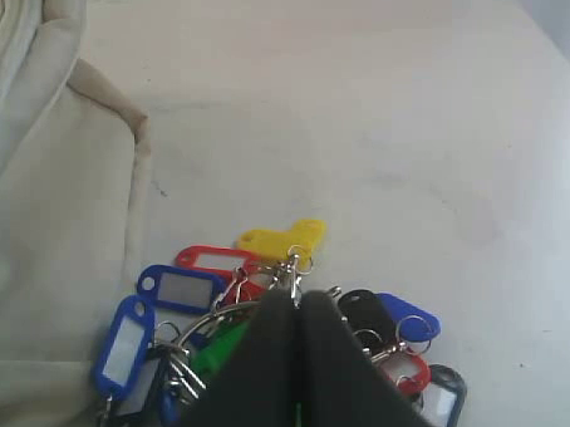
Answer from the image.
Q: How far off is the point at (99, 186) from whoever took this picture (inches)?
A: 14.6 inches.
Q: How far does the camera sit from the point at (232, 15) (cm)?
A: 63.6 centimetres.
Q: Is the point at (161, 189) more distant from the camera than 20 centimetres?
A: Yep.
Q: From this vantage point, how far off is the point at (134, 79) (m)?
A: 0.525 metres.
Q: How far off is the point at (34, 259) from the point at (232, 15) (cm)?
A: 40.4 centimetres.
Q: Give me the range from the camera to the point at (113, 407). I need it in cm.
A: 27.5 centimetres.
